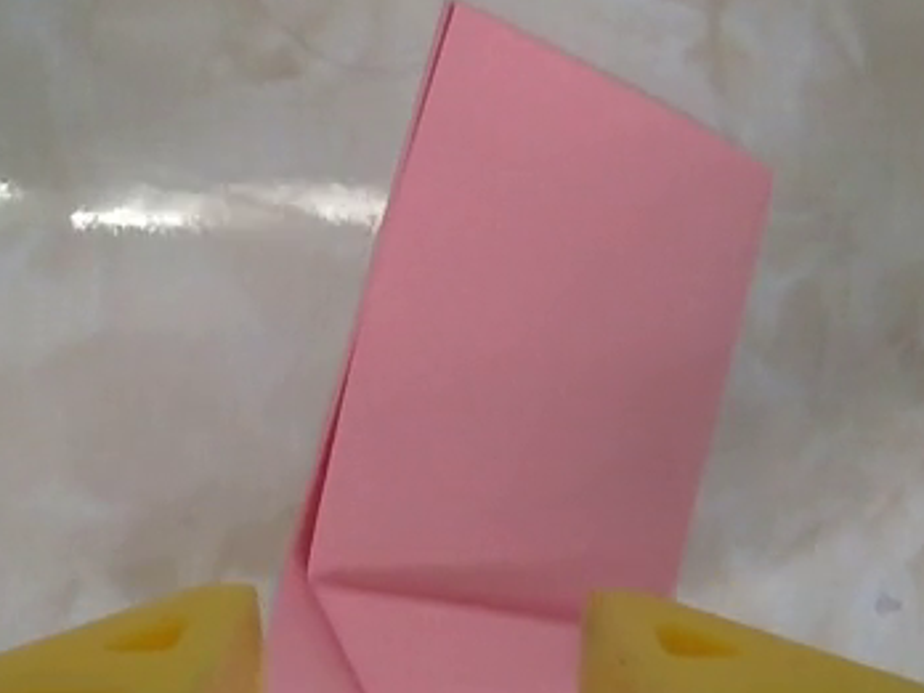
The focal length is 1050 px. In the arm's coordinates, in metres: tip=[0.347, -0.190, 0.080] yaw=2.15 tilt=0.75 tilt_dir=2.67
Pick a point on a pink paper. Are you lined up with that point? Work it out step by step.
Pink paper: pixel (548, 325)
Spot straight below the gripper: (120, 459)
Error right in the picture ≈ 0.081 m
Error up in the picture ≈ 0.011 m
Picture right, in the arm's axes = (cos(yaw), sin(yaw)) = (cos(2.15), sin(2.15)) = (-0.547, 0.837)
Picture up, in the arm's axes = (-sin(yaw), cos(yaw)) = (-0.837, -0.547)
Move = error right · picture right + error up · picture up = 0.081 · (-0.547, 0.837) + 0.011 · (-0.837, -0.547) = (-0.054, 0.062) m
New position = tip + move = (0.347, -0.190) + (-0.054, 0.062) = (0.293, -0.128) m
Distance to move = √((-0.054)² + 0.062²) = 0.082 m
Lined up (within 0.02 m)? 0.082 ≥ 0.02, so no
